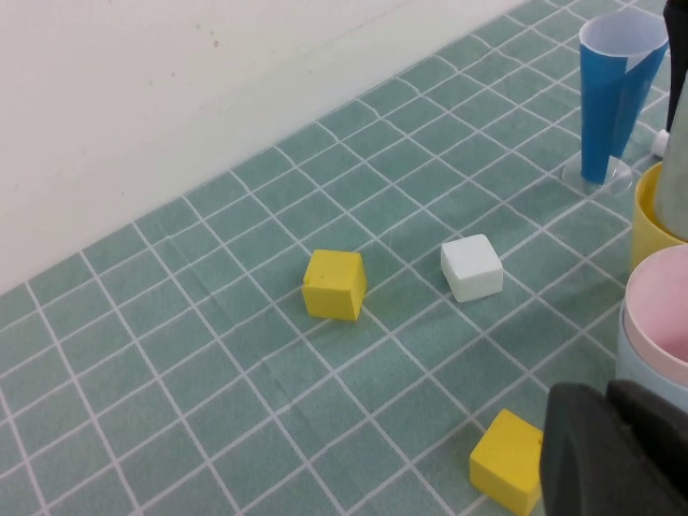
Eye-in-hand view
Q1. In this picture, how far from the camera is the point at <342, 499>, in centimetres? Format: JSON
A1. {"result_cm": 38.4}

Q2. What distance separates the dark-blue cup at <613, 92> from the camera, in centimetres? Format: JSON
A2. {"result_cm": 45.4}

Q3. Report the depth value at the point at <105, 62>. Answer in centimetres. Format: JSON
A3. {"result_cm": 50.1}

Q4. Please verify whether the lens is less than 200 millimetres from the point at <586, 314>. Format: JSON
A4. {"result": false}

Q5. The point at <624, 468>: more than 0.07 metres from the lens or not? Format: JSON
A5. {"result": true}

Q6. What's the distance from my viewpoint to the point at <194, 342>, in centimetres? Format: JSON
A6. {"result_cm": 48.3}

